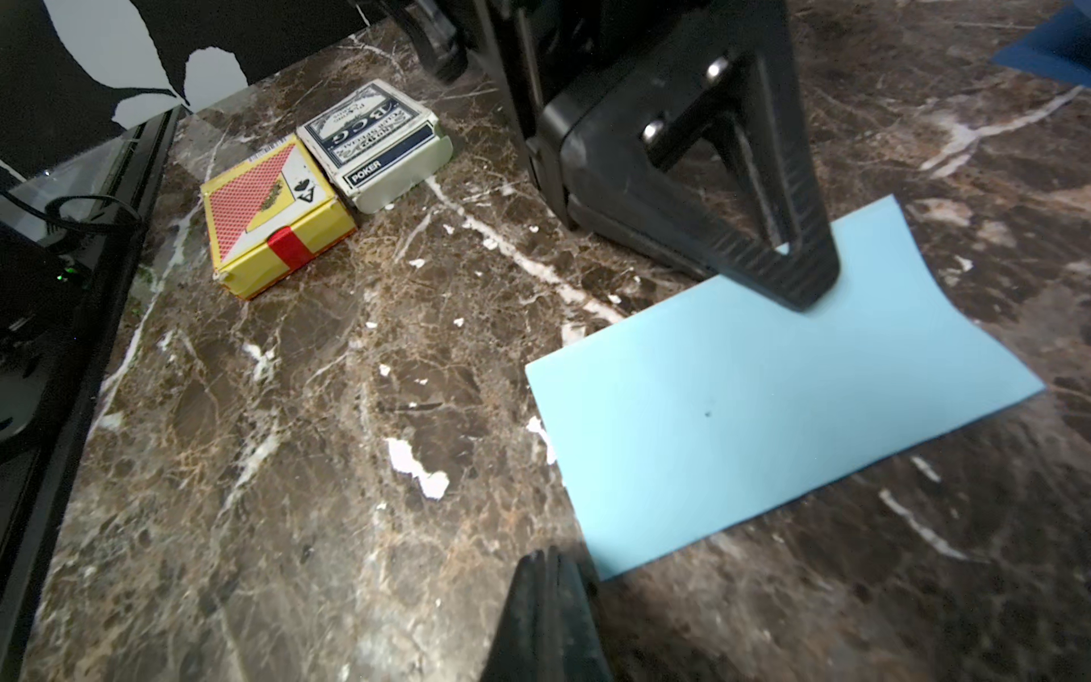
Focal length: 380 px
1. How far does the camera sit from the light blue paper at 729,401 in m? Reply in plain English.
The light blue paper at 729,401 sits 0.108 meters from the camera.
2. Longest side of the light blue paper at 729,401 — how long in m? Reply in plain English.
In the real world, the longest dimension of the light blue paper at 729,401 is about 0.120 meters.
